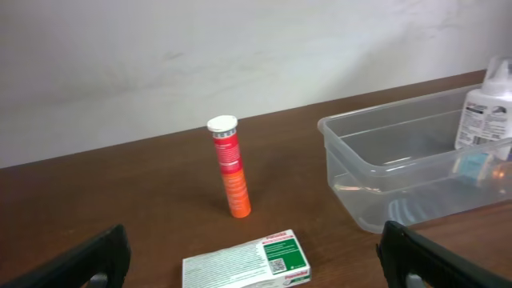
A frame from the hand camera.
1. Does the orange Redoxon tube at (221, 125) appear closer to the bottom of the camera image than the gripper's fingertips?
No
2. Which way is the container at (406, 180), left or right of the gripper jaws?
Right
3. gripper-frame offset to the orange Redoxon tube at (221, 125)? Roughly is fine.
Left by 39 millimetres; down by 34 millimetres; forward by 195 millimetres
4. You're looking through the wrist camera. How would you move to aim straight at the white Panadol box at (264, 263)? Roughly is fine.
Right by 8 millimetres; down by 143 millimetres
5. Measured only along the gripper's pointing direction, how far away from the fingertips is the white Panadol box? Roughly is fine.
105 millimetres
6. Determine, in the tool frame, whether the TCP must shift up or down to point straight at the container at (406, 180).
Down
